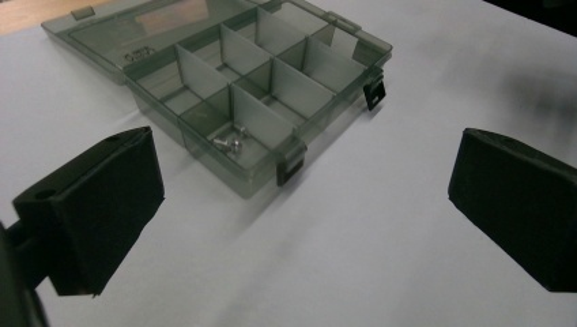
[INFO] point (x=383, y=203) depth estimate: 222 millimetres
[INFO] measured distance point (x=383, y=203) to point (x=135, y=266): 172 millimetres
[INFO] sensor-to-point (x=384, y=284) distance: 187 millimetres
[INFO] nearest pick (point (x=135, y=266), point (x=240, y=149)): point (x=135, y=266)
